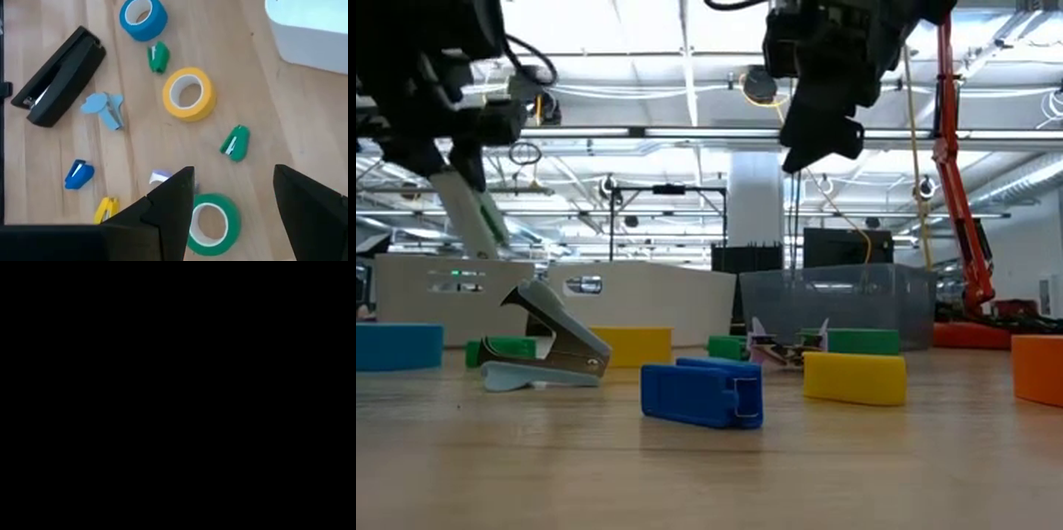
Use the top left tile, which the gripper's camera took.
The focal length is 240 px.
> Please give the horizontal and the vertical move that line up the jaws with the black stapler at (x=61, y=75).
Roughly 22.0 centimetres to the left and 1.4 centimetres up.
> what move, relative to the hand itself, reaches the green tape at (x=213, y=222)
0.8 centimetres to the left, 13.0 centimetres down and 12.0 centimetres forward in the hand's frame.
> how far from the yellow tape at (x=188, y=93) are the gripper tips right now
21.3 centimetres, roughly.
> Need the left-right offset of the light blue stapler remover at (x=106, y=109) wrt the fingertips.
My estimate is 14.1 centimetres to the left.
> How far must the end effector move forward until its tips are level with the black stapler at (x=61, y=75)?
24.6 centimetres or so.
